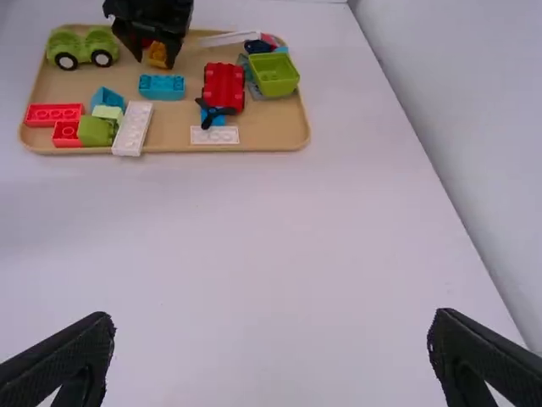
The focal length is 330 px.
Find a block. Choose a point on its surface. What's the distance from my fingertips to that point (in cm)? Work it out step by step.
Where the fingertips would meet: pixel (274, 329), depth ~ 9.5 cm
Block: pixel (155, 86), depth ~ 47.1 cm
Ahead = object depth - fingertip depth = 47.1 - 9.5 = 37.6 cm
Right of the fingertips ~ -16.7 cm
Down from the fingertips ~ -20.7 cm
Total distance = sqrt(ahead**2 + right**2 + down**2) = sqrt(37.6**2 + (-16.7)**2 + (-20.7)**2) = 46.1 cm
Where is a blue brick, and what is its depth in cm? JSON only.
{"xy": [107, 97], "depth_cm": 44.2}
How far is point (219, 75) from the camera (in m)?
0.495
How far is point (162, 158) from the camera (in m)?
0.435
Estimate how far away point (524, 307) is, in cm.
39.7
